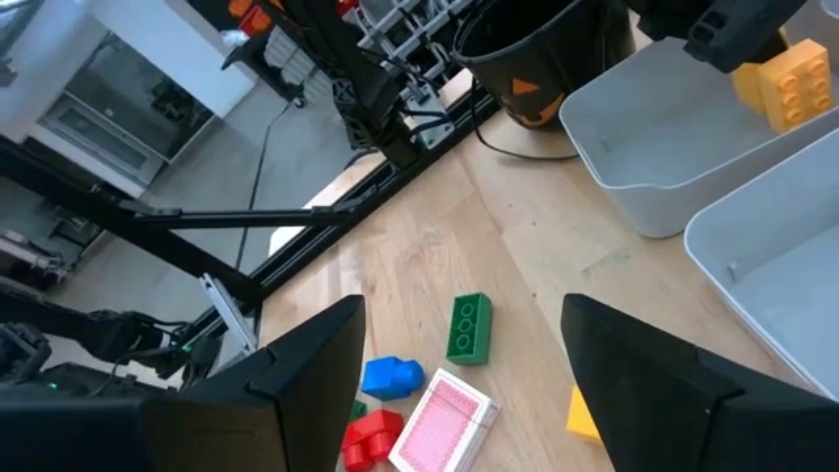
**Lining up with the green block at column 467, row 353 — what's the left/right and up/down move for the gripper? (in cm)**
right by 3.0 cm, down by 17.6 cm

**Measure the sideways offset of the yellow block at column 793, row 78 from the jaws. (in cm)**
right by 23.7 cm

**Please say whether the blue block at column 395, row 375 lies to the right of the robot's hand.**
nope

